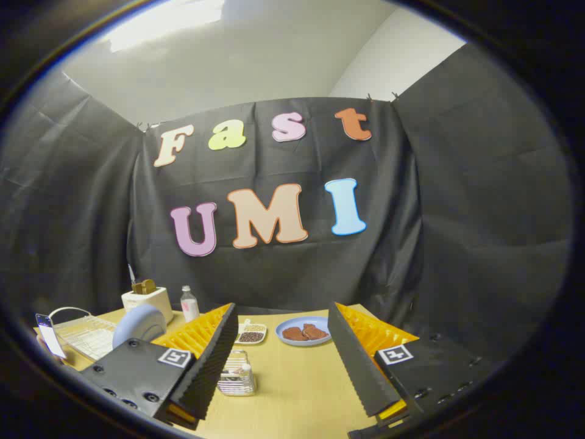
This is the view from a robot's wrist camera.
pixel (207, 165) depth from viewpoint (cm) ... 103.7
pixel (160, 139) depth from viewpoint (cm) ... 105.5
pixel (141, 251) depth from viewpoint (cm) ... 90.4
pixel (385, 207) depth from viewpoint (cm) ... 89.3
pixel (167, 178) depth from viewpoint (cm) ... 101.6
